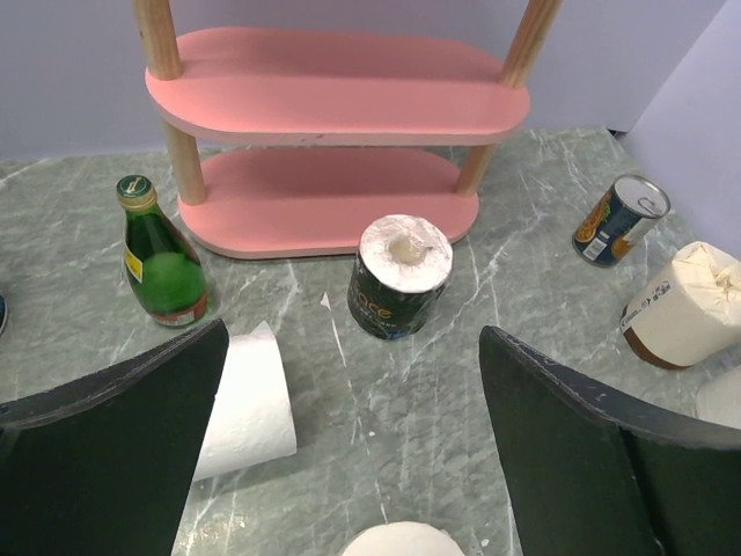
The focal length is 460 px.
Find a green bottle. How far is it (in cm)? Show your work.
Pixel: (163, 265)
Opposite edges: (125, 266), (183, 237)
Size in the image = √((183 - 125)² + (266 - 237)²) = 65 px
Physical size ≈ 5.6 cm
Distance from the camera = focal length · physical size / size in the image = 460 · 5.6 / 65 = 39.6 cm
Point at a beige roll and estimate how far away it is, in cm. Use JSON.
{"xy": [683, 317], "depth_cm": 49.4}
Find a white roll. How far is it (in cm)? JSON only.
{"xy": [250, 431], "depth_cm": 35.2}
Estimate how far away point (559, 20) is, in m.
0.644
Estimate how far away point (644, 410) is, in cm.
8.0
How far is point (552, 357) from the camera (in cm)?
53.9
